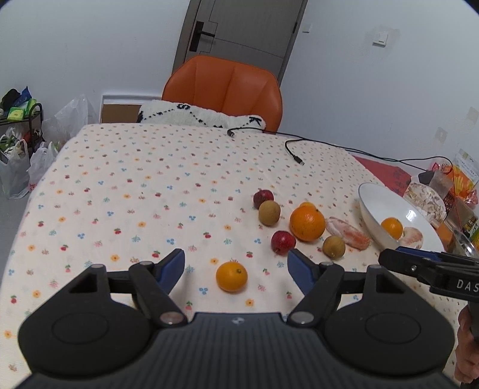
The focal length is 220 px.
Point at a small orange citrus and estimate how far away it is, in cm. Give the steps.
Pixel: (232, 276)
Opposite edges: (215, 276), (247, 276)
Apparent span = 247 − 215 = 32 px
Physical span ≈ 2.5 cm
Distance from the camera = focal length × physical span / apparent span = 220 × 2.5 / 32 = 17.2 cm
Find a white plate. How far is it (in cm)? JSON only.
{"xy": [380, 203], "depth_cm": 36.3}
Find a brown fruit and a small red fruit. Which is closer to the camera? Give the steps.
Brown fruit: pixel (270, 209), depth ≈ 24.6 cm
Small red fruit: pixel (283, 241), depth ≈ 21.4 cm
Comparison: 21.4 < 24.6
Closer: small red fruit
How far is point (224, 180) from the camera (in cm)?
31.2
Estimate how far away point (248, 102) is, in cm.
84.9
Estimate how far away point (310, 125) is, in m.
1.419
